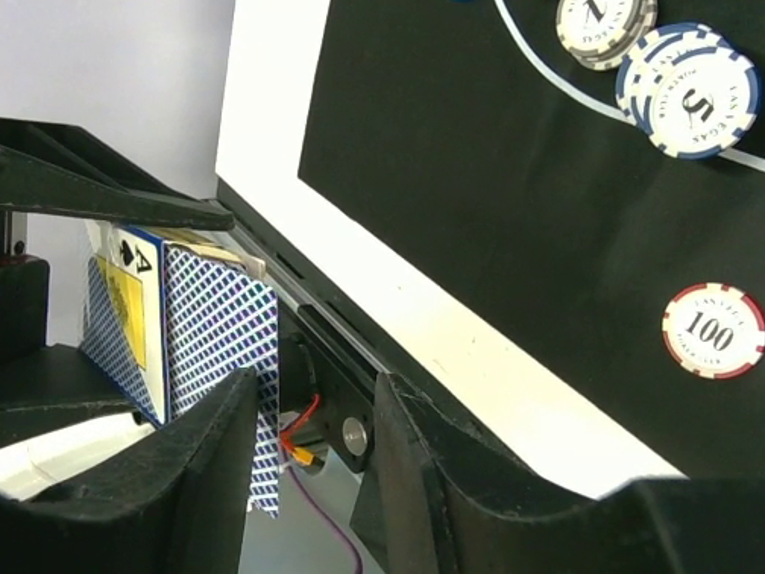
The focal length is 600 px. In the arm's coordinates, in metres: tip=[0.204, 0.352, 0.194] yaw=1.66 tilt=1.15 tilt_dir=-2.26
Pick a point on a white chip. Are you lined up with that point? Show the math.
White chip: at (714, 325)
Where the gripper would land if lowered vertically: (698, 314)
Offset right in the picture: about 0.007 m
Offset up in the picture: about -0.005 m
Picture right, in the arm's axes = (cos(yaw), sin(yaw)) = (cos(1.66), sin(1.66)) = (-0.089, 0.996)
Picture up, in the arm's axes = (-sin(yaw), cos(yaw)) = (-0.996, -0.089)
Move = offset right * picture right + offset up * picture up = 0.007 * (-0.089, 0.996) + (-0.005) * (-0.996, -0.089) = (0.004, 0.007) m
Target = tip + move = (0.204, 0.352) + (0.004, 0.007) = (0.208, 0.359) m
Distance to move = sqrt(0.004^2 + 0.007^2) = 0.008 m
Lined up (within 0.02 m)? 0.008 < 0.02, so yes
